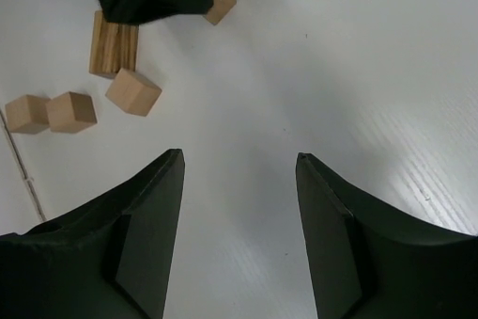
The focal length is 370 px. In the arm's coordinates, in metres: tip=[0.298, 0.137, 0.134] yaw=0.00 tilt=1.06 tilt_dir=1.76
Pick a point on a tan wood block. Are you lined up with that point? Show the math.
Tan wood block: pixel (131, 91)
Spot straight below the gripper: (299, 168)
Gap right in the picture ≈ -0.136 m
Gap up in the picture ≈ 0.067 m
Picture right, in the arm's axes = (cos(yaw), sin(yaw)) = (cos(0.00), sin(0.00)) = (1.000, 0.000)
Picture up, in the arm's axes = (-sin(yaw), cos(yaw)) = (0.000, 1.000)
Move = gap right * picture right + gap up * picture up = -0.136 * (1.000, 0.000) + 0.067 * (0.000, 1.000) = (-0.136, 0.067) m
Goal = tip + move = (0.298, 0.137) + (-0.136, 0.067) = (0.162, 0.204) m
Distance to move = sqrt((-0.136)^2 + 0.067^2) = 0.152 m
Lined up (within 0.02 m)? 0.152 >= 0.02, so no
